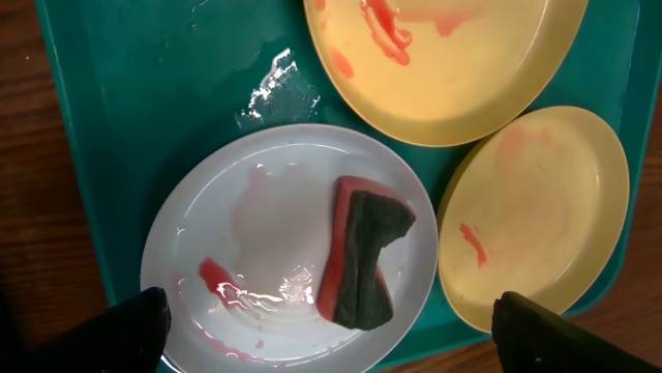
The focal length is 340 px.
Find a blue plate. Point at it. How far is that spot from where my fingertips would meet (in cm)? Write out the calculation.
Where the fingertips would meet: pixel (329, 306), depth ≈ 9.5 cm
Blue plate: pixel (260, 219), depth ≈ 21.0 cm
Ahead = object depth - fingertip depth = 21.0 - 9.5 = 11.5 cm
Right of the fingertips ≈ -4.5 cm
Down from the fingertips ≈ -1.4 cm
Straight-line distance = √(ahead² + right² + down²) = √(11.5² + (-4.5)² + (-1.4)²) = 12.4 cm
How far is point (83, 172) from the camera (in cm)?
16.7
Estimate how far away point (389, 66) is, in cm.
20.8
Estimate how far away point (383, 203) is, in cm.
20.1
